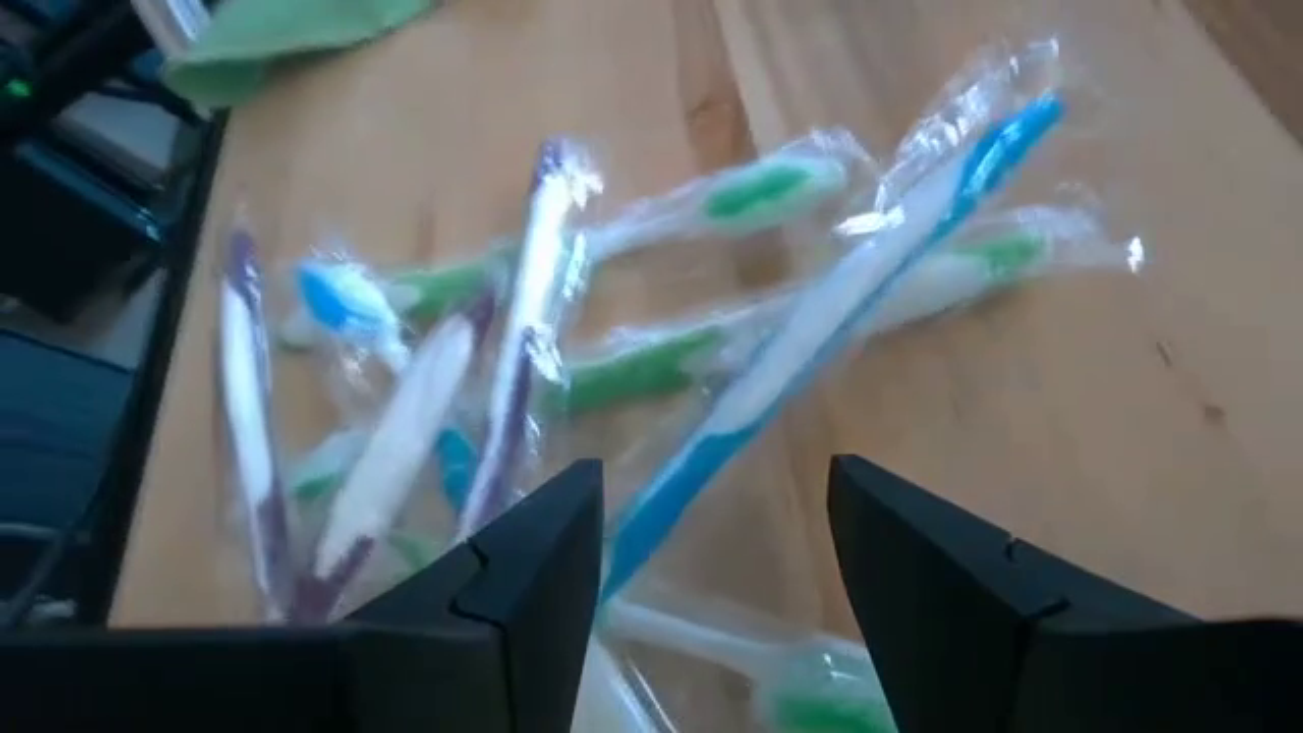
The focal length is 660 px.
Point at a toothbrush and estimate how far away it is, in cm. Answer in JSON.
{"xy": [829, 308], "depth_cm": 11.3}
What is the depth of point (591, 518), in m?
0.092
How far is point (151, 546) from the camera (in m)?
0.203
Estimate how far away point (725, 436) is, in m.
0.114
